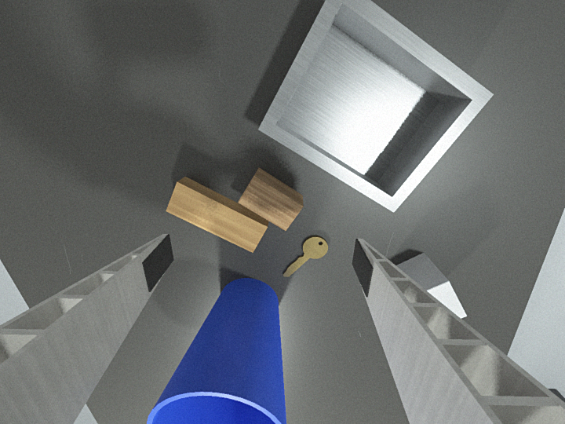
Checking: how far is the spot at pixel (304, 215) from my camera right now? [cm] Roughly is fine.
It's roughly 21cm from the lens.
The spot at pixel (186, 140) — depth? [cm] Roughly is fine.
The depth is 19cm.
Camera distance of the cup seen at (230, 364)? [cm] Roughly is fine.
Depth: 15cm.
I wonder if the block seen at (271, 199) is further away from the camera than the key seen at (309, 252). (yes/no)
no
